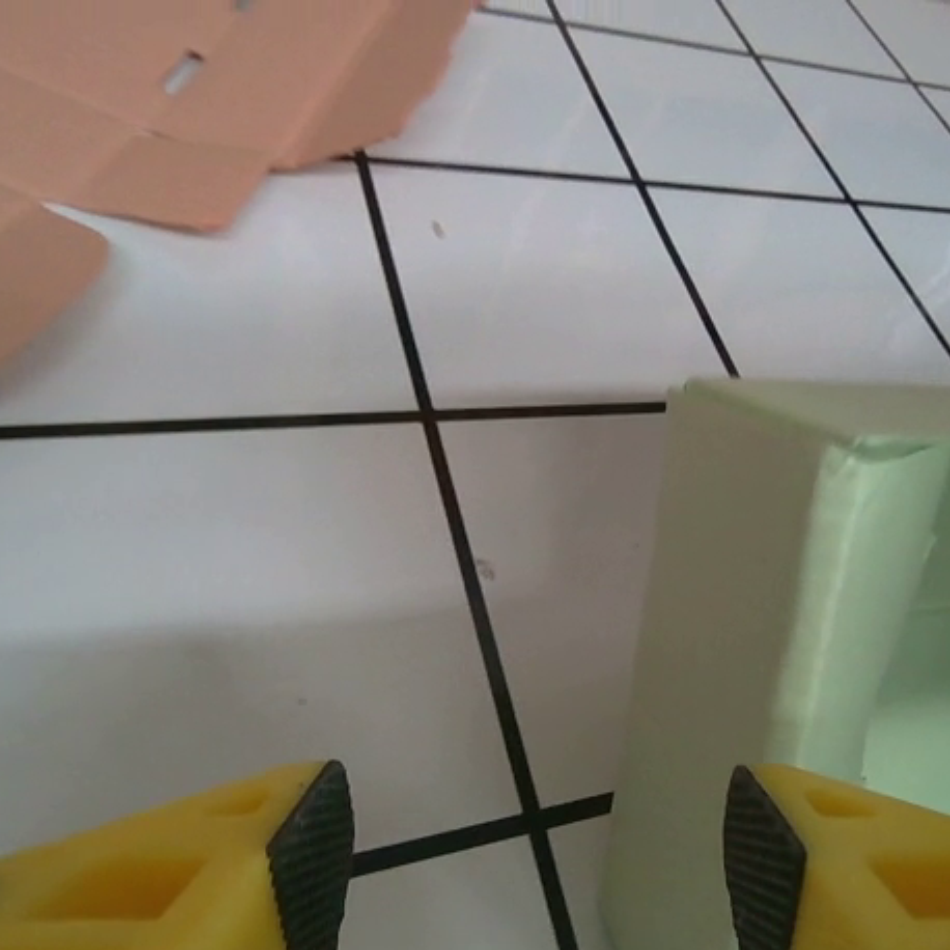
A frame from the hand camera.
Prompt: Which side should the gripper move toward to decrease its distance from the pink cardboard at [98, 125]?
[A] left
[B] right
Response: A

Prompt: Along the gripper's pointing axis, does a displacement of 90 mm leave the fingertips short of the plane level with the pink cardboard at [98, 125]?
[A] Yes
[B] No
Response: A

Prompt: Compared with the pink cardboard at [98, 125], is the box at [863, 583] further right or left in the photo?
[A] right
[B] left
Response: A

